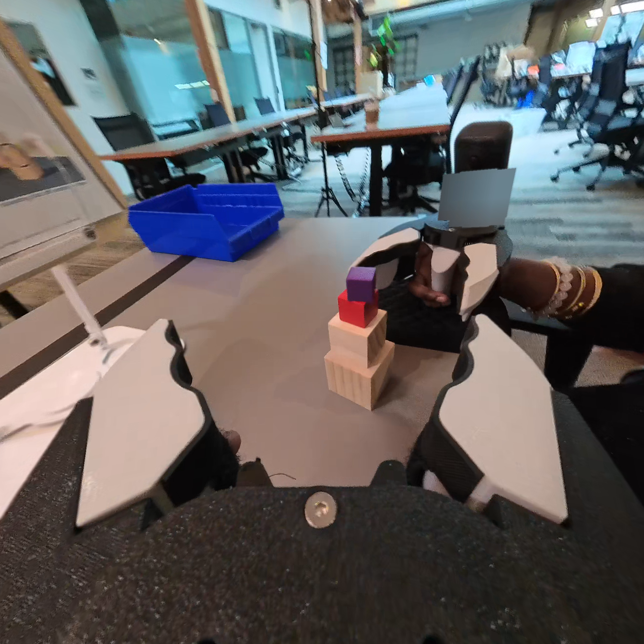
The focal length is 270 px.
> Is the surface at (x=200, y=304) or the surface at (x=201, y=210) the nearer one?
Pretty sure it's the surface at (x=200, y=304).
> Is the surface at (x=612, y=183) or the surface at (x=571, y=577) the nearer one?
Pretty sure it's the surface at (x=571, y=577).
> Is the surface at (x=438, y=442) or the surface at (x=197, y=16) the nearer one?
Pretty sure it's the surface at (x=438, y=442).
